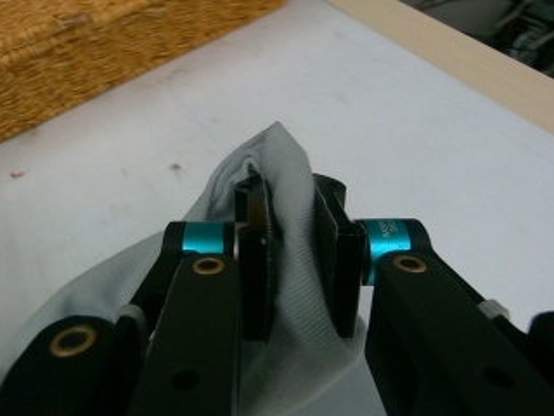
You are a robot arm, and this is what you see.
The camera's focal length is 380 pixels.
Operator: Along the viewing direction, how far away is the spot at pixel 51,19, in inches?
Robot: 10.4in
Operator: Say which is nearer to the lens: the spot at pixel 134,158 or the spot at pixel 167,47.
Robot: The spot at pixel 134,158
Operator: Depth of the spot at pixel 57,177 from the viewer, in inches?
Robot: 11.6in
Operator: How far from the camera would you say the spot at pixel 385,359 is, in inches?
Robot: 2.8in
